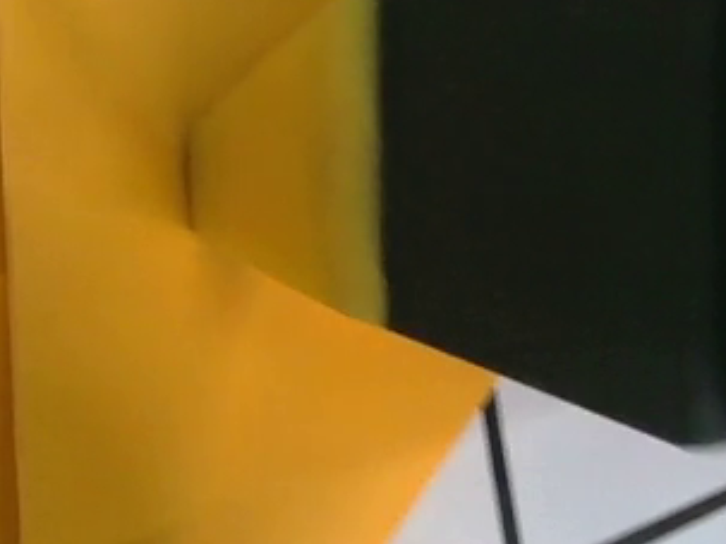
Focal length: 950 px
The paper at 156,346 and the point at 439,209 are 4.5 centimeters apart.
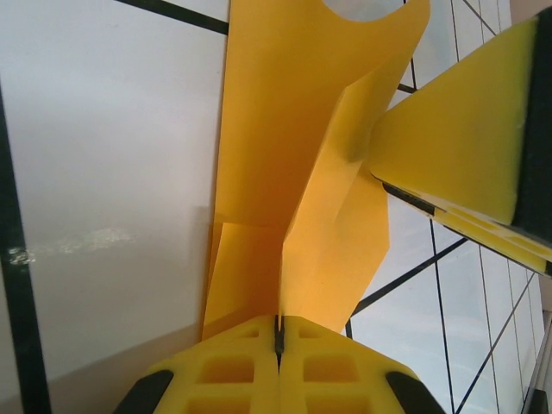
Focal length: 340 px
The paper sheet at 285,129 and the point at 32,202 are 7.3 centimeters apart.
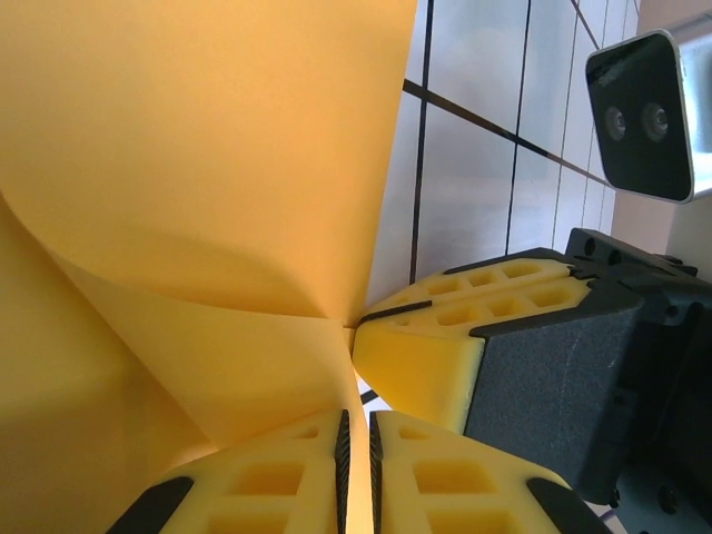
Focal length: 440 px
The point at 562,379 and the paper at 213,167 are 9.2 centimeters apart.
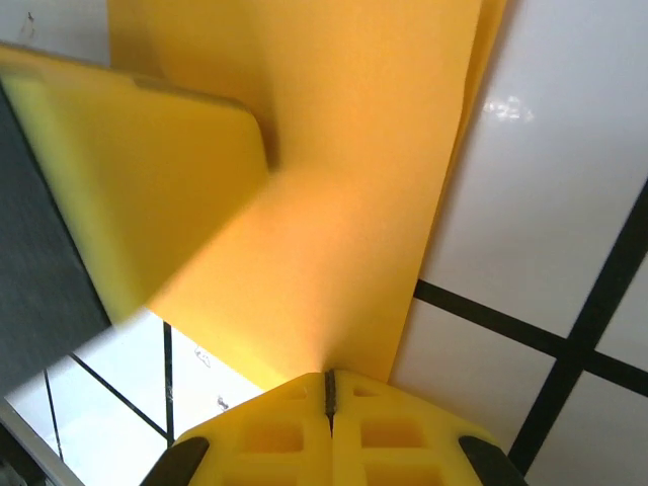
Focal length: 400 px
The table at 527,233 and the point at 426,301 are 2.2 centimeters apart.
